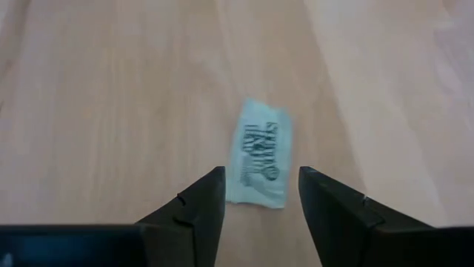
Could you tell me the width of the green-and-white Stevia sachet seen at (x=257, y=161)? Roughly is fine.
34 millimeters.

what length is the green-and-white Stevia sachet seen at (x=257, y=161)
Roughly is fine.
57 millimeters.

